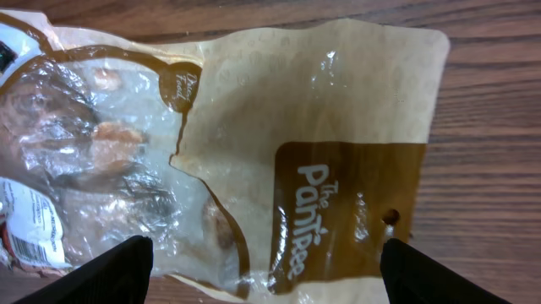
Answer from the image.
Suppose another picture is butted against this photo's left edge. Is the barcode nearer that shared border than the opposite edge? Yes
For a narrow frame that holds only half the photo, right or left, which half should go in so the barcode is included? Left
